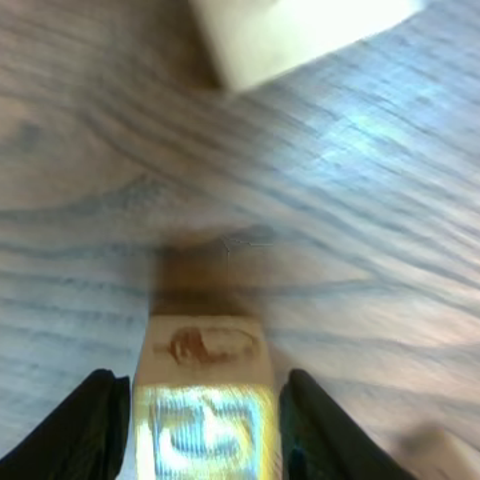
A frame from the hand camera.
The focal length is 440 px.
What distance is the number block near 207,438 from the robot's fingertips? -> Distance is 11 millimeters.
